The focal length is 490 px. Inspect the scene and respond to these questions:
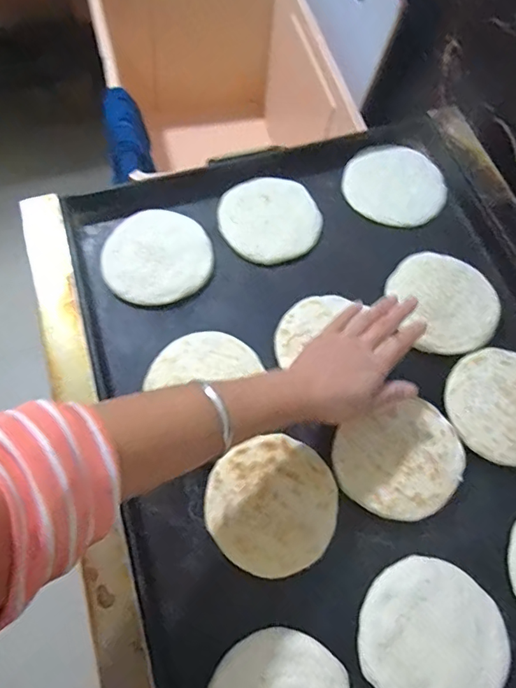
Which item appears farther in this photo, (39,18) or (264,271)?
(39,18)

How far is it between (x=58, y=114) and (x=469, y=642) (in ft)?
5.654

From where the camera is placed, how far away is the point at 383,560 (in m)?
0.472

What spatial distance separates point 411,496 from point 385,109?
0.630 meters

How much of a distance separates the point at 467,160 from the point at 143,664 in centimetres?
66.1

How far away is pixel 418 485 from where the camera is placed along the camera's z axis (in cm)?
48.3

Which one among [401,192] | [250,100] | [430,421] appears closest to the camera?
[430,421]

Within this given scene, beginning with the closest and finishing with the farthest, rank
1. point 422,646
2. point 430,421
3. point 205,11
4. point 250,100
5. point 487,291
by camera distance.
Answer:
point 422,646, point 430,421, point 487,291, point 205,11, point 250,100

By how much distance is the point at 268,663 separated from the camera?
16.77 inches

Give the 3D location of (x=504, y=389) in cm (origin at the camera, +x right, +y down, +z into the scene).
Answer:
(26.2, 4.8, 52.2)

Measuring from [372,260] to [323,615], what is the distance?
0.399m

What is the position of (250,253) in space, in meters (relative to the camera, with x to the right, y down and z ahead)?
(-0.009, -0.110, 0.595)

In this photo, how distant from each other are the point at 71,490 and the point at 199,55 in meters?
1.189

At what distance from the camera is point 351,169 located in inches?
25.72

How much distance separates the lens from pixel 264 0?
42.36 inches

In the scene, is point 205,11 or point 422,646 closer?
point 422,646

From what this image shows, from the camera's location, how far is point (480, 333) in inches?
21.87

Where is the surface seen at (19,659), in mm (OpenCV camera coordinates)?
(-551, 728, 1134)

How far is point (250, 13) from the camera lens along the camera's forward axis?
1.097 metres

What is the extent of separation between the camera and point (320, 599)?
18.13 inches

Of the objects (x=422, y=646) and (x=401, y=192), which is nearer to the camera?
(x=422, y=646)

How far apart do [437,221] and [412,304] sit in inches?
7.18

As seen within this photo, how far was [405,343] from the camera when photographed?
1.587ft
